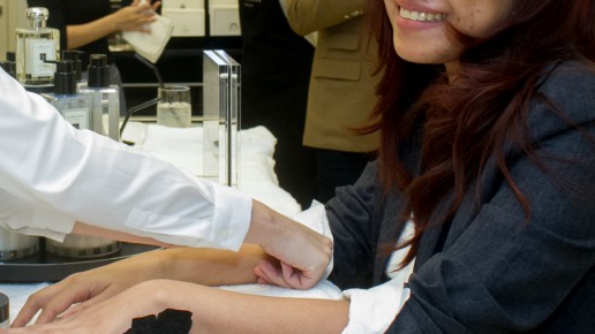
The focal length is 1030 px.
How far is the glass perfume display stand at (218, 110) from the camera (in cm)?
208.8
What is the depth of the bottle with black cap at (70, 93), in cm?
202.1
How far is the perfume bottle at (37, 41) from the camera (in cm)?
217.8
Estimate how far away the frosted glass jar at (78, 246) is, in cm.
147.3
